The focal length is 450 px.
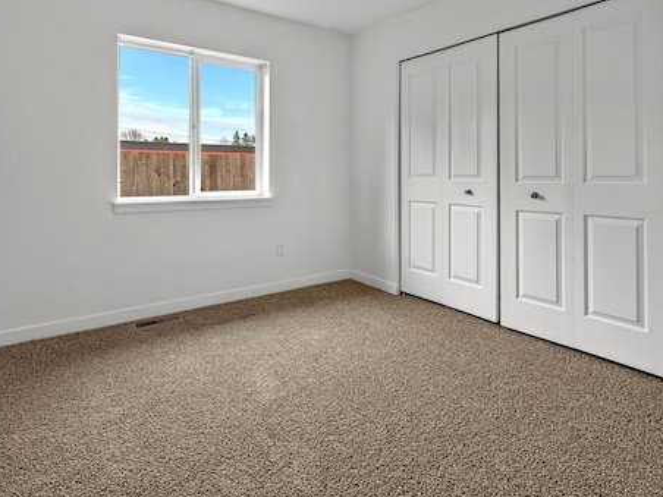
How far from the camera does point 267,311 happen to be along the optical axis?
3610 millimetres

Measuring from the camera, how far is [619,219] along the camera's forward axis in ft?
8.50

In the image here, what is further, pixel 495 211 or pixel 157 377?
pixel 495 211

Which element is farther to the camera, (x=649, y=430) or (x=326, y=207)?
(x=326, y=207)

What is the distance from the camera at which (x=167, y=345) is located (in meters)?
2.88

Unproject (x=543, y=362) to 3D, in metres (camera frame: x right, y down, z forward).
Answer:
(1.22, 0.66, 2.69)

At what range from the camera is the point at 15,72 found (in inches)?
106

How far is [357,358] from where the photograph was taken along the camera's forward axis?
107 inches

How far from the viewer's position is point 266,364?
2.61 m

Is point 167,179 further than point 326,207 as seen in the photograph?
No

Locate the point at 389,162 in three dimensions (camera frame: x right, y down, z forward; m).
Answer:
(0.52, -0.80, 4.12)

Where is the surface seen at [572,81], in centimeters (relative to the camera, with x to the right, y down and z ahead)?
(145, -101, 273)

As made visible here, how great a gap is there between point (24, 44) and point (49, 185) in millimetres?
889

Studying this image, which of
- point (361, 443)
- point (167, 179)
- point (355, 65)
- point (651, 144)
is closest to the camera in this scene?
point (361, 443)

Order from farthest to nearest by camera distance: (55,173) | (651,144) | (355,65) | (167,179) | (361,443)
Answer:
(355,65)
(167,179)
(55,173)
(651,144)
(361,443)

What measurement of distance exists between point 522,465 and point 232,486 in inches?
41.4

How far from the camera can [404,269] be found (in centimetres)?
411

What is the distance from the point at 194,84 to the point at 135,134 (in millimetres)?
649

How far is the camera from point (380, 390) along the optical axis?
2308 millimetres

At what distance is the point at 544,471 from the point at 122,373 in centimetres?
207

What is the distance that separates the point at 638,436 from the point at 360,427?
3.75 ft

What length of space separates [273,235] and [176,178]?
3.26 feet

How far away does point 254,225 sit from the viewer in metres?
3.97
